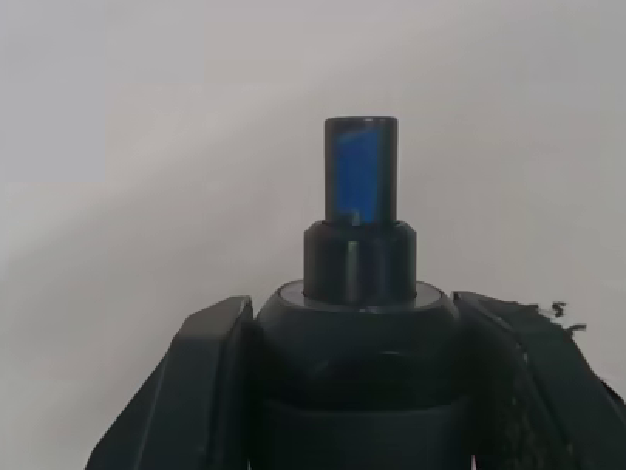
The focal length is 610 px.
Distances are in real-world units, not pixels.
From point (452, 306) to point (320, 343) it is 0.8 inches.
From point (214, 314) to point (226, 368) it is 0.6 inches.
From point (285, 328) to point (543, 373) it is 1.3 inches.
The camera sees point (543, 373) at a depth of 2.8 inches.
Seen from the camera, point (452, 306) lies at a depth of 3.5 inches.
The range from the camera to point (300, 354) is 3.2 inches.
